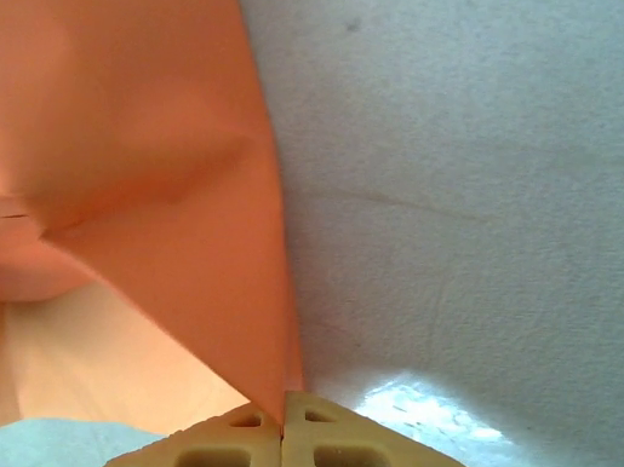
**For this image, determine the depth of point [416, 178]. Roughly is fine. Tell me briefly.**
Approximately 10 cm.

**For this image, determine the depth of point [333, 136]. Roughly is fine. Tell me briefly.**
Approximately 10 cm.

**For this image, determine the depth of point [457, 275]. Roughly is fine. Tell me briefly.**
Approximately 10 cm.

**For this image, determine the depth of point [202, 68]. Roughly is fine. Tell me briefly.**
Approximately 10 cm.

**For this image, determine the depth of point [446, 22]. Roughly is fine. Tell me briefly.**
Approximately 9 cm.

